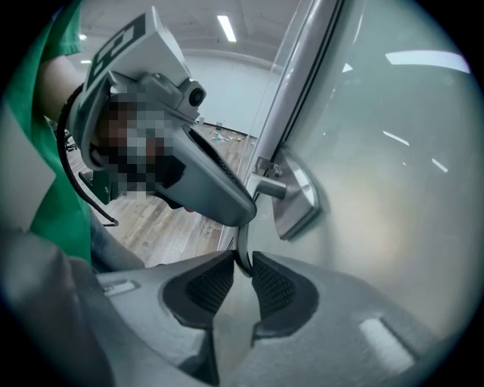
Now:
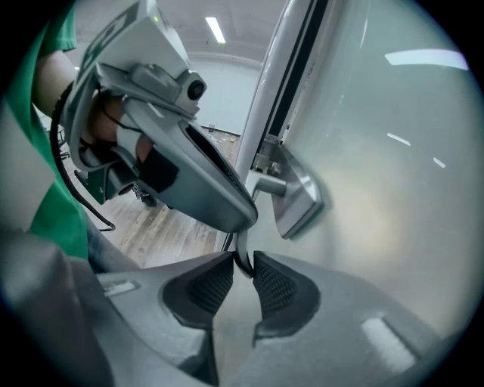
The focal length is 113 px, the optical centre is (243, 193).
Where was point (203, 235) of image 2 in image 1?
[207, 232]
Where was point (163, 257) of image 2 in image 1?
[168, 251]
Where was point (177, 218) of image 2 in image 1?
[182, 214]
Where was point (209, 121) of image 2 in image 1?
[217, 119]
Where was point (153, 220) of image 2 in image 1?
[158, 215]
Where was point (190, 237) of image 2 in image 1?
[194, 234]
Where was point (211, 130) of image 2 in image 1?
[218, 128]
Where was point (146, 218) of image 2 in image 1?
[152, 212]
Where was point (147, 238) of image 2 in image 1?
[152, 232]
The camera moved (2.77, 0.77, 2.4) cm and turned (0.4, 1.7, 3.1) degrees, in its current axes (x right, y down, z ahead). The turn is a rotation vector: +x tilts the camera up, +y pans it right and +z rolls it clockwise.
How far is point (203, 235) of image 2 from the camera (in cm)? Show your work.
In image 1: (207, 232)
Lens distortion: small
Corrected for the turn = (207, 232) rotated by (-0.4, -1.7, -3.1) degrees = (205, 235)
Parallax in x = 205 - 203 = 2 px, too small to triangulate
Depth by eye: about 114.5 cm
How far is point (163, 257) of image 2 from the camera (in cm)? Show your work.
In image 1: (168, 251)
Lens distortion: too large to triangulate
Depth by eye: about 87.2 cm
